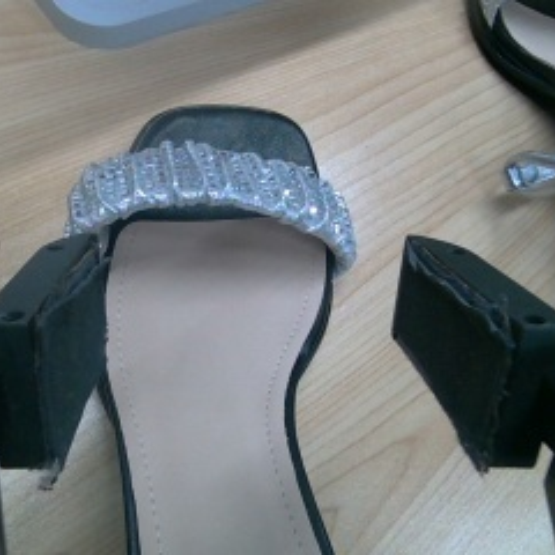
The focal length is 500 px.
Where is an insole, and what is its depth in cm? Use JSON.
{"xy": [213, 283], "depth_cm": 17.0}
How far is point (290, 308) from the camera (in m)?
0.172
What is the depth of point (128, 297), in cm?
16.0
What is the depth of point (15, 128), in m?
0.196
